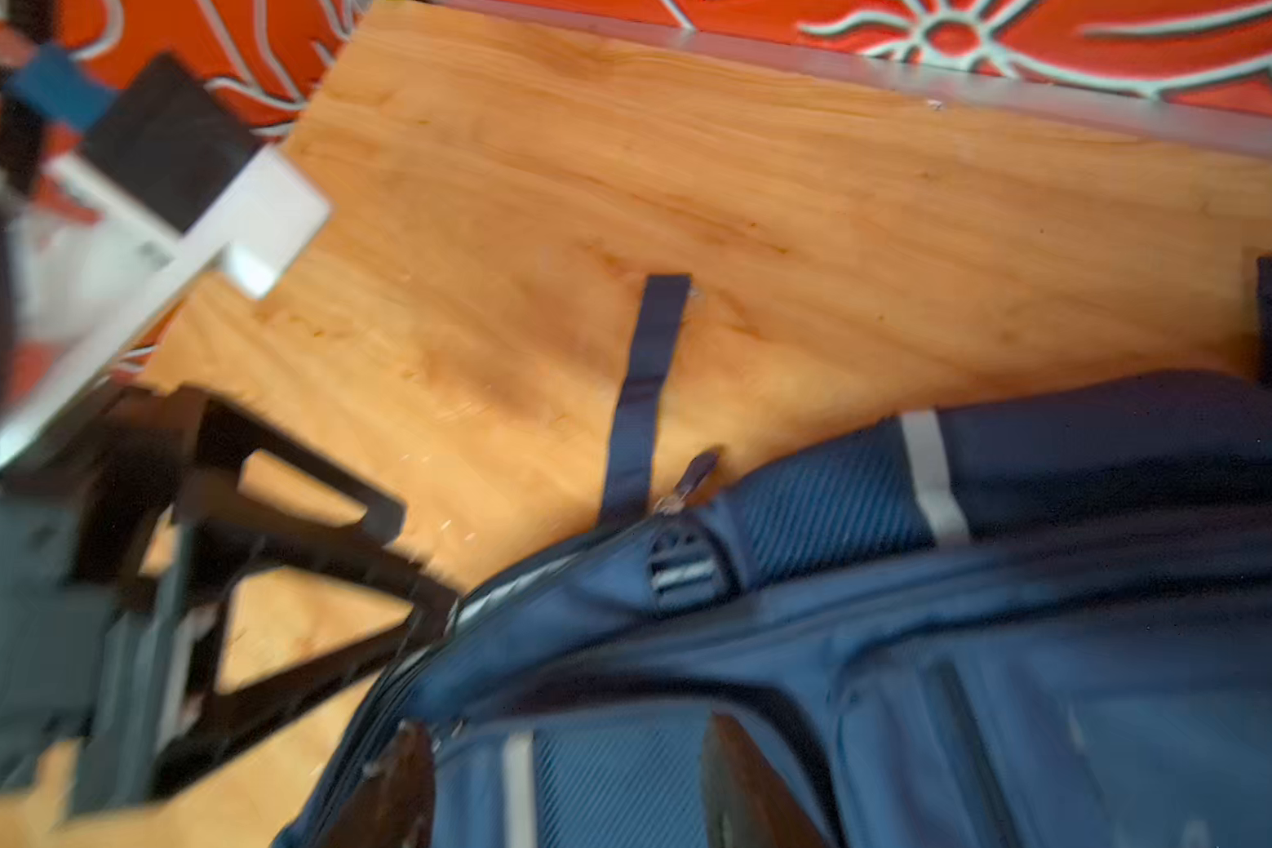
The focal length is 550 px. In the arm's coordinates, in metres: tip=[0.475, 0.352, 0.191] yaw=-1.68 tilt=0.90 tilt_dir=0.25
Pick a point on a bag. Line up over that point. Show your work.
Bag: at (994, 637)
Where the gripper would land: (704, 693)
Error right in the image ≈ 0.091 m
Error up in the image ≈ 0.016 m
Image right, in the arm's axes = (cos(yaw), sin(yaw)) = (cos(-1.68), sin(-1.68)) = (-0.109, -0.994)
Image up, in the arm's axes = (-sin(yaw), cos(yaw)) = (0.994, -0.109)
Move = error right * image right + error up * image up = 0.091 * (-0.109, -0.994) + 0.016 * (0.994, -0.109) = (0.006, -0.092) m
New position = tip + move = (0.475, 0.352) + (0.006, -0.092) = (0.481, 0.260) m
Length of the move = sqrt(0.006^2 + (-0.092)^2) = 0.092 m
Lined up before the move (within 0.02 m)? 0.092 >= 0.02, so no
